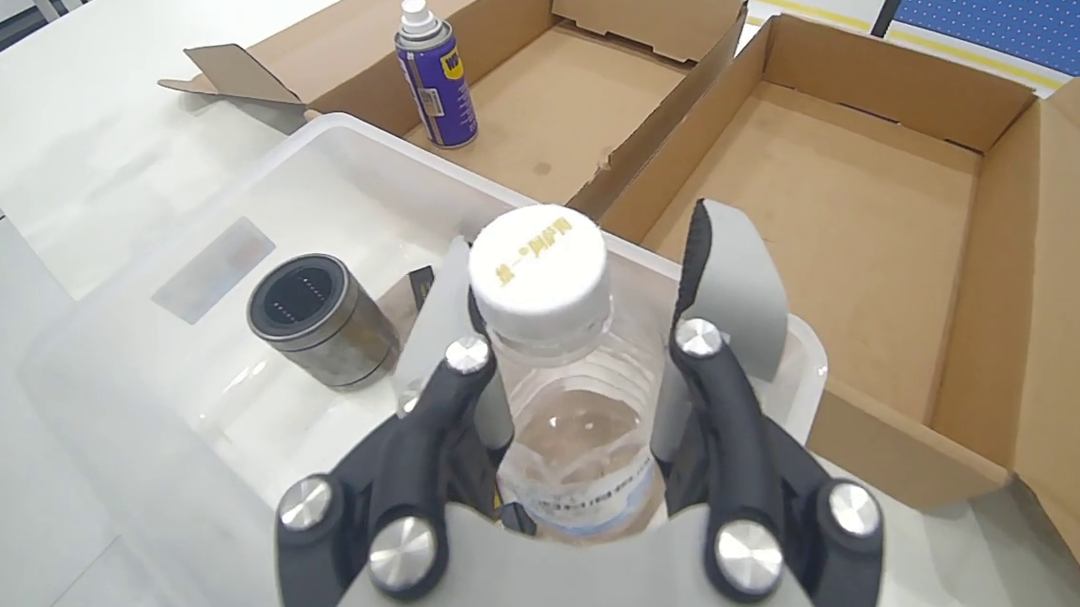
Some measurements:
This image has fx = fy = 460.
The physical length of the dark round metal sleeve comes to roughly 7.7 cm.
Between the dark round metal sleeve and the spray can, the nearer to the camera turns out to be the dark round metal sleeve.
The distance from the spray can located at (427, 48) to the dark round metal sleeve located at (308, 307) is 19.4 cm.
